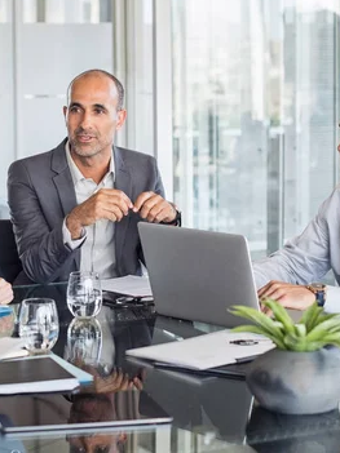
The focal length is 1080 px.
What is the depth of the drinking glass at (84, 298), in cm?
264.6
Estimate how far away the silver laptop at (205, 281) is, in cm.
267.6
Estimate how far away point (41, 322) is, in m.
2.31
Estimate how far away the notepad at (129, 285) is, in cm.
324.8
